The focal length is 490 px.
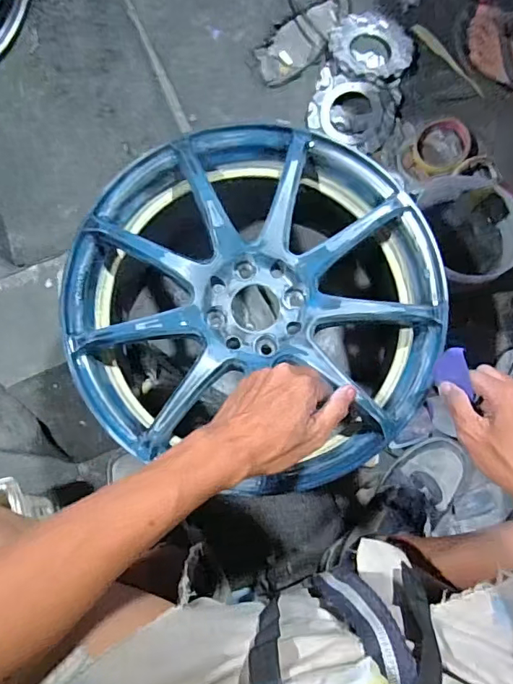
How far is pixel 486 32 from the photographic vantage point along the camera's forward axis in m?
0.81

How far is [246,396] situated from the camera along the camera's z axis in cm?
40.9

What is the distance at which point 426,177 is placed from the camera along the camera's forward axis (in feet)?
2.64

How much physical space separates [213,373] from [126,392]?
0.11m

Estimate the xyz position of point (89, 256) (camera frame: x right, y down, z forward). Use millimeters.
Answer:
(-195, -99, 590)

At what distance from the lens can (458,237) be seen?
760 millimetres

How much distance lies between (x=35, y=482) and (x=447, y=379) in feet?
1.99

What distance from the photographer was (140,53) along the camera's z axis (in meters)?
0.86

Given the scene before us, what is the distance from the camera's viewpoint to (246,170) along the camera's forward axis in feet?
2.11

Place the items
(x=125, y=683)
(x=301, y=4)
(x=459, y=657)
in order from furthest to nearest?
(x=301, y=4)
(x=459, y=657)
(x=125, y=683)

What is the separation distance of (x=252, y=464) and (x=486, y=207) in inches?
23.19

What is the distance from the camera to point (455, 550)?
533 mm

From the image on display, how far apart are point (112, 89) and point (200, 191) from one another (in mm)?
394

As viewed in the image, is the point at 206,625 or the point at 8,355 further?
the point at 8,355

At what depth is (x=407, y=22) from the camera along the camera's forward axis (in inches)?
33.88

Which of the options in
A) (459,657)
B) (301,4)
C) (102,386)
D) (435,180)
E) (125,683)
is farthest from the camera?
(301,4)

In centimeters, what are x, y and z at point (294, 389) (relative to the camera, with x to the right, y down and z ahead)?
(3.2, 4.0, 40.2)

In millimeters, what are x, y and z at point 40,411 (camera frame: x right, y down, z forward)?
(-329, 108, 747)

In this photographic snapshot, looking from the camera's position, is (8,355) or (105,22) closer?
(8,355)

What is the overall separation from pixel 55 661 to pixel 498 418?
1.304 ft

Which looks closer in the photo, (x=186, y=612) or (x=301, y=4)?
(x=186, y=612)

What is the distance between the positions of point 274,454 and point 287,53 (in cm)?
74.6

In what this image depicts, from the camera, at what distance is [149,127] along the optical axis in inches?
33.52
